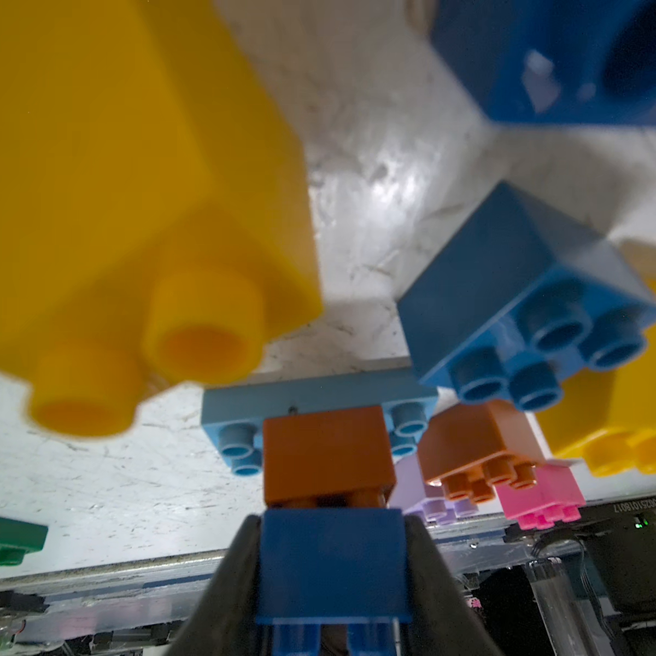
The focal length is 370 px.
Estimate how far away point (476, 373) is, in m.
0.062
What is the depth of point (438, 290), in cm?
6.9
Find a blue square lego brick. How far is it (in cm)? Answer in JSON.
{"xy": [332, 554], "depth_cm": 7.2}
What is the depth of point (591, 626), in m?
0.650
